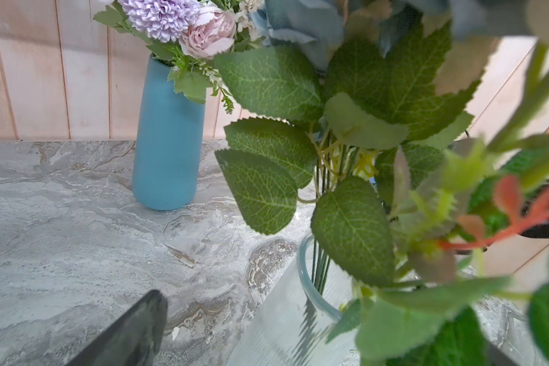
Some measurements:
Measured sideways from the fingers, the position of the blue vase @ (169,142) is 15.9 cm to the left.
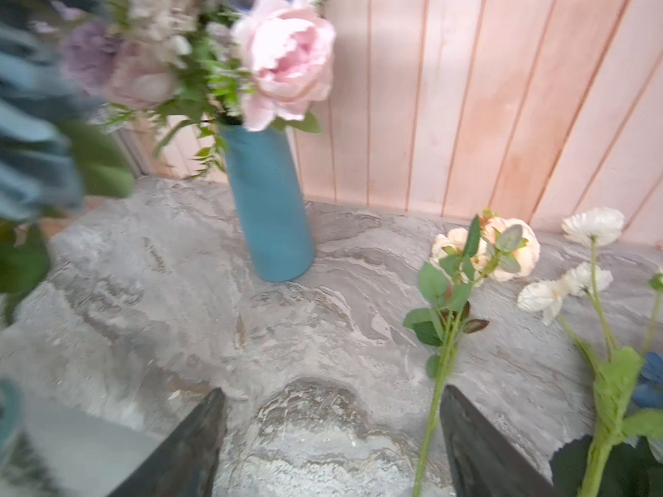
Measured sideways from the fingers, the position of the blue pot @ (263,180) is 7.2 cm to the left.
